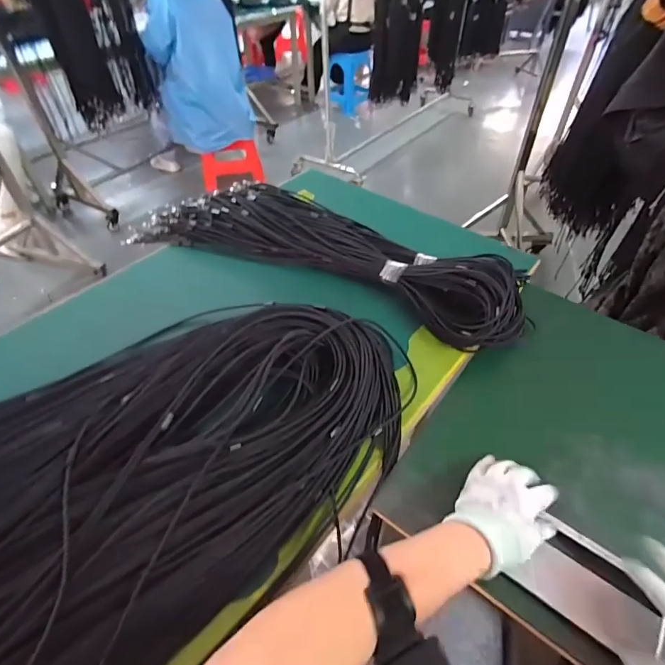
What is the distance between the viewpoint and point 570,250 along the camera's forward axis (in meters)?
1.69

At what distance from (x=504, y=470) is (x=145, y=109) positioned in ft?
8.40

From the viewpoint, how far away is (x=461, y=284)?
611mm

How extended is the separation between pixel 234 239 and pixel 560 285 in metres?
1.56

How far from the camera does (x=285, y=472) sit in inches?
17.90

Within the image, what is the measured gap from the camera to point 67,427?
1.587 feet

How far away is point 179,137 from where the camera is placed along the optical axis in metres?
2.29

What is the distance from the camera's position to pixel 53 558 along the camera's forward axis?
38.8cm

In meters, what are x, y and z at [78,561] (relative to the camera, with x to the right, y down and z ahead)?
(-0.236, 0.214, 0.386)

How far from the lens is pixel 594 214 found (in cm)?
159.0

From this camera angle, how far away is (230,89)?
2.15 metres

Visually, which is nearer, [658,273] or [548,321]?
[548,321]

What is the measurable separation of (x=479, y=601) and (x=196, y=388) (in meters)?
0.39

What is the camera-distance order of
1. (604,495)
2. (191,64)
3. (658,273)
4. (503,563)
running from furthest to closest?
(191,64) > (658,273) > (604,495) > (503,563)

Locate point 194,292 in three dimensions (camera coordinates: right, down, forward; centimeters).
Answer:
(-28.4, -8.4, 84.2)

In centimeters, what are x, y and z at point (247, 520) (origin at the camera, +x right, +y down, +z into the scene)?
(-8.9, 19.8, 43.0)

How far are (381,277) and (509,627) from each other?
1.618ft

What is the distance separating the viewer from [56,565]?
384 mm

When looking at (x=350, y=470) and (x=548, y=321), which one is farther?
(x=548, y=321)

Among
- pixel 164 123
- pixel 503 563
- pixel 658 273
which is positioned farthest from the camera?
pixel 164 123

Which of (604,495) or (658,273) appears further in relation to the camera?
(658,273)

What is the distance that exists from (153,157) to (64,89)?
1.878 feet

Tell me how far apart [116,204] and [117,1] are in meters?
0.96
